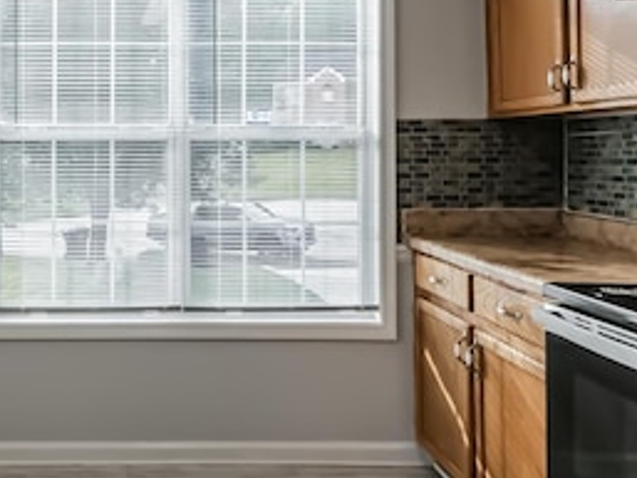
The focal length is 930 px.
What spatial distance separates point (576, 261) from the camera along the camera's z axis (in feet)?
9.62

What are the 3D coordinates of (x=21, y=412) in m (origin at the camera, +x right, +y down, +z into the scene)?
(-1.13, 0.66, 3.47)

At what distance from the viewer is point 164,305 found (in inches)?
141

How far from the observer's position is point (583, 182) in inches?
144

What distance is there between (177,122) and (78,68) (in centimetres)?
43

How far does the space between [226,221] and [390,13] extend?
3.31 feet

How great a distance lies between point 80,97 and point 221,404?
1.29m

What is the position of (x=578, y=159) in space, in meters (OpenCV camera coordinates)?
(0.95, -0.31, 3.70)

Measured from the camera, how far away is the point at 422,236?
3.69 m

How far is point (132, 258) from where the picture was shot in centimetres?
352

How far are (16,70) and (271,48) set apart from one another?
0.98m

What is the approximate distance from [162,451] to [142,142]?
1178 millimetres

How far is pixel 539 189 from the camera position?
3792 millimetres

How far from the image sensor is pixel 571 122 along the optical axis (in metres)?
3.76

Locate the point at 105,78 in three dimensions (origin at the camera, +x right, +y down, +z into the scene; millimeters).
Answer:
(-805, -609, 3414)

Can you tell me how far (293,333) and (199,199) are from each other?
619 mm

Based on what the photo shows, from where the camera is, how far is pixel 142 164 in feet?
11.4

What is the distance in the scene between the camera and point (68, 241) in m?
3.47
